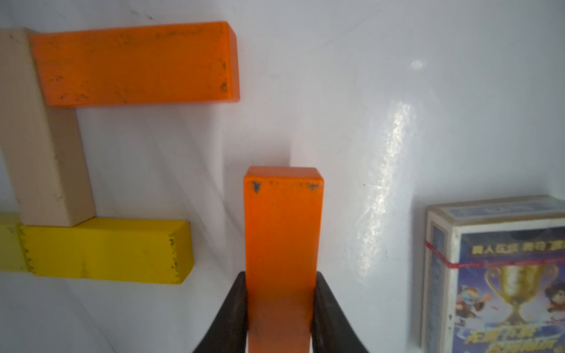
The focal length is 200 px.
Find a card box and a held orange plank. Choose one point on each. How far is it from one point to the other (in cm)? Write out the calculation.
Card box: pixel (495, 275), depth ~ 8.9 cm
Held orange plank: pixel (283, 231), depth ~ 7.3 cm
Difference across the image ~ 9.9 cm
Depth difference = 8.9 - 7.3 = 1.6 cm
Distance = sqrt(difference across the image**2 + depth difference**2) = sqrt(9.9**2 + 1.6**2) = 10.0 cm
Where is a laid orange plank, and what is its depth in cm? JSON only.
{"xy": [134, 64], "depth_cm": 8.4}
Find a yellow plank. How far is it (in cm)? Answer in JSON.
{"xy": [106, 250], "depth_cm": 10.5}
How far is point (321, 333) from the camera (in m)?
0.071
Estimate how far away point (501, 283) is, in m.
0.090
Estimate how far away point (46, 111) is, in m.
0.093
